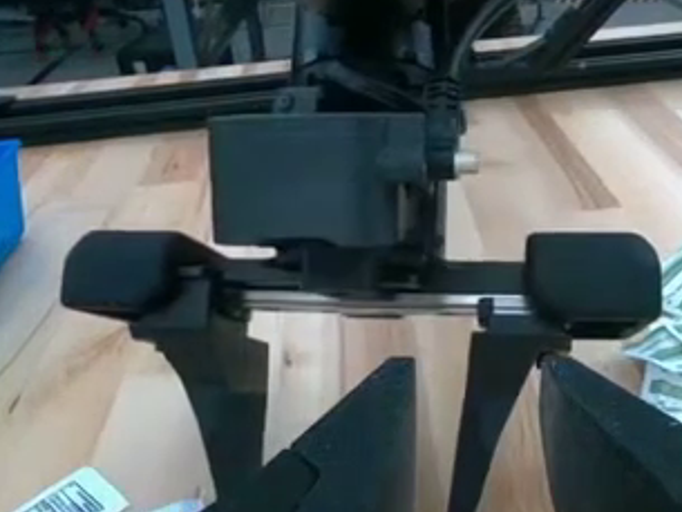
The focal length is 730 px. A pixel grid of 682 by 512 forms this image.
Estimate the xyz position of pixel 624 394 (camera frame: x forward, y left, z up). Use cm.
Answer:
(8.8, -3.6, -1.7)

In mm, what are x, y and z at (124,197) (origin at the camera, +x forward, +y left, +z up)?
(503, 143, 39)

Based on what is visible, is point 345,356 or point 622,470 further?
point 345,356

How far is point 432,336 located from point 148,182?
0.28 m

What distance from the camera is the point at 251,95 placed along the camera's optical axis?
2.023 feet

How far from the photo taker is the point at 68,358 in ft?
1.13

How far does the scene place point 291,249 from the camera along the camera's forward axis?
198 millimetres

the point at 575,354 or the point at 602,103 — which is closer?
the point at 575,354

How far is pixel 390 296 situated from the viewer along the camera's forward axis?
0.717ft

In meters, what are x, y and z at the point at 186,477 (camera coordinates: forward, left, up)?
(0.271, 0.056, -0.081)

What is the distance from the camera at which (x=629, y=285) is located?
0.622 ft

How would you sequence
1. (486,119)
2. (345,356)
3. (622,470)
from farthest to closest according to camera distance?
(486,119), (345,356), (622,470)

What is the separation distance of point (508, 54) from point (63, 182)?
1.198ft

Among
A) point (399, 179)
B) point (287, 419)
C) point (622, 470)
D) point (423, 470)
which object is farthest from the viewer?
point (287, 419)

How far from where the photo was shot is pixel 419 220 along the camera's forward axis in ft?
0.66

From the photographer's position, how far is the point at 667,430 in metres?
0.08

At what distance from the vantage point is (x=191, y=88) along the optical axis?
65.3 centimetres

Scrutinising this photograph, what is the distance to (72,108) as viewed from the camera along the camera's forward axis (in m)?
0.64

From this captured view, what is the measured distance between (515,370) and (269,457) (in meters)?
0.11

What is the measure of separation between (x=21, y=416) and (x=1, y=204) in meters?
0.16

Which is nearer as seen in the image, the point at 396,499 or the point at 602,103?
the point at 396,499

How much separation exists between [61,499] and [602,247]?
0.684 ft

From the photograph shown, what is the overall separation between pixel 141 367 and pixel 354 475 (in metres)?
0.28
